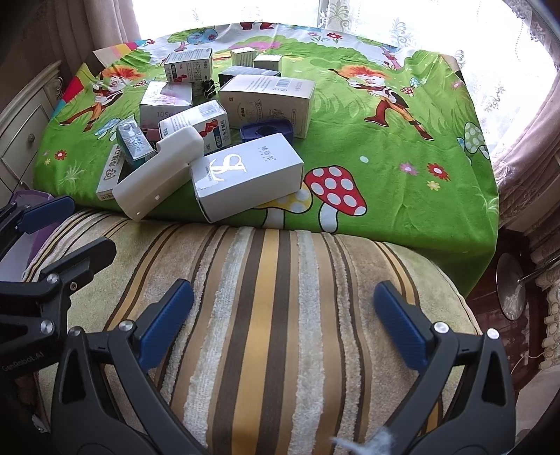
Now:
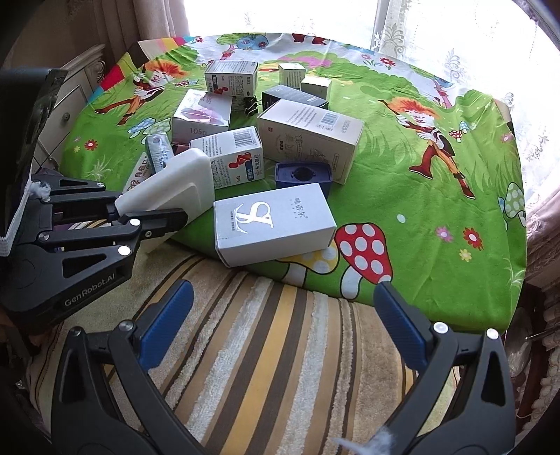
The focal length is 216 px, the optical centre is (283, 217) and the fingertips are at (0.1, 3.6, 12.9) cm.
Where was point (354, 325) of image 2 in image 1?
[340, 248]
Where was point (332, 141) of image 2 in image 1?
[288, 99]
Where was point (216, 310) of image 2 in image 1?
[205, 256]
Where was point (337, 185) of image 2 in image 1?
[299, 139]
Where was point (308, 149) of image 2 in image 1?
[267, 110]
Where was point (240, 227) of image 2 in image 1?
[216, 176]
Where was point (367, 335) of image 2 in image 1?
[355, 254]
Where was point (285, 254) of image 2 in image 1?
[261, 200]
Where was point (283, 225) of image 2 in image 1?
[255, 169]
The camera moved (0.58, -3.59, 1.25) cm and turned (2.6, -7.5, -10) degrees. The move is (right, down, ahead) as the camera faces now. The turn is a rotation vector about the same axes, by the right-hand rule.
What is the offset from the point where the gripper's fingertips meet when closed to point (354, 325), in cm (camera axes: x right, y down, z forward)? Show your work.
Match in image 1: (340, 248)
Lens distortion: too large to triangulate
Depth: about 12.6 cm
Right of the camera: about 4.7 cm
Down from the camera: about 7.3 cm
From the fingertips = (right, down, depth) - fingertips = (4.7, 7.3, 12.6) - (0.1, 3.6, 12.9) = (4.6, 3.7, -0.3) cm
Between the fingers? no
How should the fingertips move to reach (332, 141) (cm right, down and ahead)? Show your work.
Match in image 1: (288, 99)
Lens distortion: too large to triangulate
Depth: about 17.8 cm
Right of the camera: about 4.3 cm
Down from the camera: about -6.6 cm
From the fingertips = (right, down, depth) - fingertips = (4.3, -6.6, 17.8) - (0.1, 3.6, 12.9) = (4.2, -10.2, 4.9) cm
Between the fingers? no
